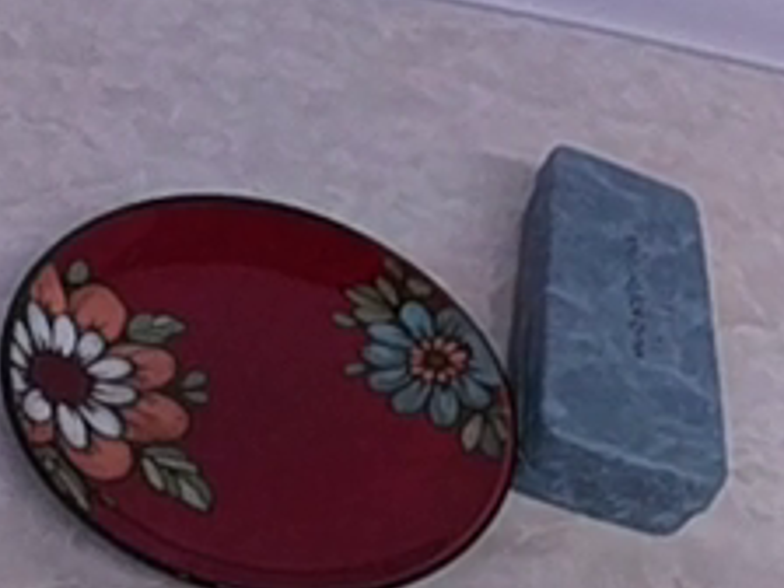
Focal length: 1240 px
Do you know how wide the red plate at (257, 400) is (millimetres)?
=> 158 mm.
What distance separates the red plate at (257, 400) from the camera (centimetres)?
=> 37 cm.
